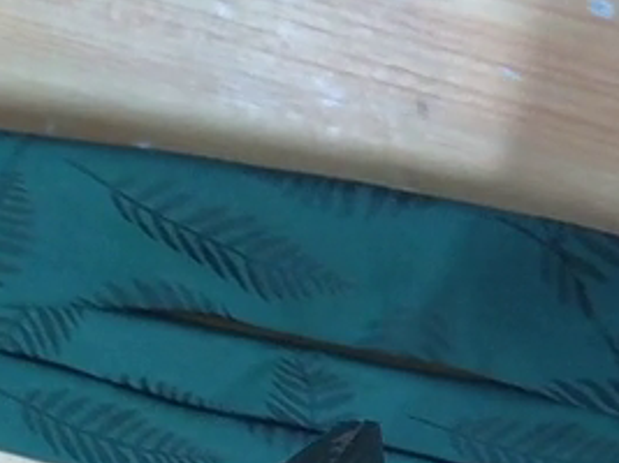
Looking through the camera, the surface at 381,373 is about 172 millimeters away.
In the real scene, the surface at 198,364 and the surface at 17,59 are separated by 57 millimeters, point to point.
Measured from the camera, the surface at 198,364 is 181 millimeters away.
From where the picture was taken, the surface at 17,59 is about 170 millimeters away.
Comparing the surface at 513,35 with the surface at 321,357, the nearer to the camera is the surface at 513,35.
